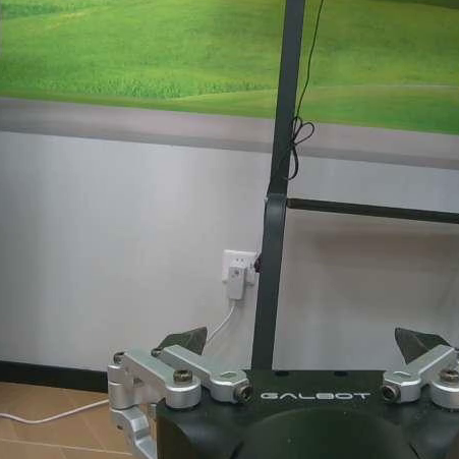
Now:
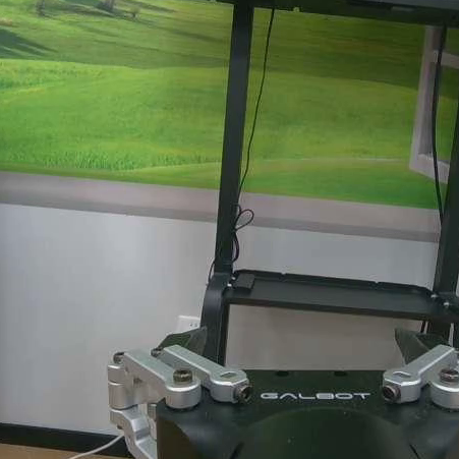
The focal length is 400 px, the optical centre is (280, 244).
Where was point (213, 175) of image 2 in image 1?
[262, 103]
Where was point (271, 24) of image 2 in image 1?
out of view
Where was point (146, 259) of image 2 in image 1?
[191, 191]
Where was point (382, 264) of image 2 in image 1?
[433, 195]
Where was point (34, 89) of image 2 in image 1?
[77, 14]
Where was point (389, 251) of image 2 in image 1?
[441, 182]
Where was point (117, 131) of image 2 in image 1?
[163, 58]
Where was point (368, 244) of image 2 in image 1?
[420, 175]
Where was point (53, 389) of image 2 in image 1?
[92, 329]
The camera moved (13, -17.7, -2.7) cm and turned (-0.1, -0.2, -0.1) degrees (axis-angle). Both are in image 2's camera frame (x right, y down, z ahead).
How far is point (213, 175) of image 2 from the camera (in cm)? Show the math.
Match in image 1: (262, 103)
Lens distortion: small
Without the rotation = (262, 103) rotated by (0.1, 0.2, 0.1) degrees = (264, 102)
Parallax in y = 102 − 175 = -73 px
Pixels from centre = 102 − 244 = -142 px
Depth = (focal length × move down − pixels from centre × move ahead) ÷ parallax = (400 × (-17.7) − (-142) × (-2.7)) ÷ (-73) = (-7080 − 383.4) ÷ (-73) = -7463.4 ÷ (-73) = 102.2 cm
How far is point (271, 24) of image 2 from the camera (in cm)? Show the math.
Match in image 1: out of view, so can't triangulate
Depth by eye ≈ 93.5 cm
